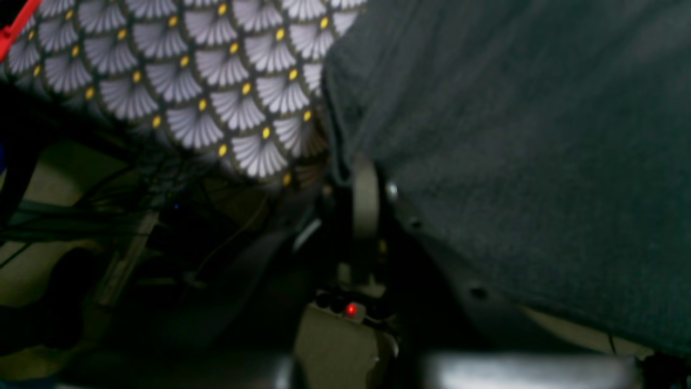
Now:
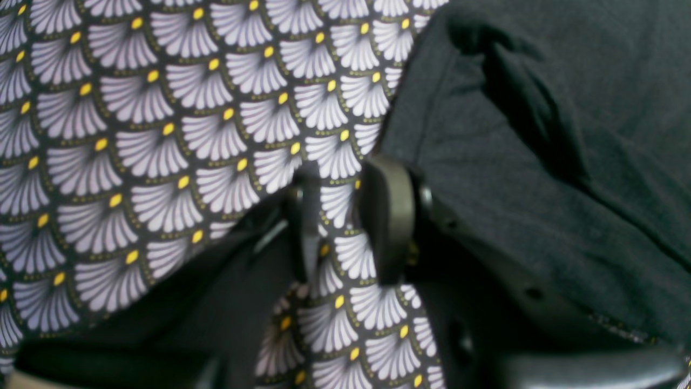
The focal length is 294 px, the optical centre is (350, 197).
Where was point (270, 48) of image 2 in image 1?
out of view
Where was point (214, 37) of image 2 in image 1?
out of view
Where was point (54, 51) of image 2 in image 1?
out of view
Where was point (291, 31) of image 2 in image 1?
out of view
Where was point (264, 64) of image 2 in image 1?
out of view
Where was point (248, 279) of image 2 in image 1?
on the gripper
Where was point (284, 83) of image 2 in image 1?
out of view
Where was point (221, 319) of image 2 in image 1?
on the gripper
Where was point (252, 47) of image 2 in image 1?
out of view
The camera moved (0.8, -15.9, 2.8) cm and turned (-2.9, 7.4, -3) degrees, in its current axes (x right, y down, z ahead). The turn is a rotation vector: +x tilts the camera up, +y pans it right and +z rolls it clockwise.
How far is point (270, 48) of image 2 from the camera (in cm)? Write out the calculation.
Same point in image 1: out of view, so can't triangulate
Estimated depth: about 15.2 cm
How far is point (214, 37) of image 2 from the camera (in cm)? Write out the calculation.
Same point in image 1: out of view, so can't triangulate
Estimated depth: about 14.7 cm
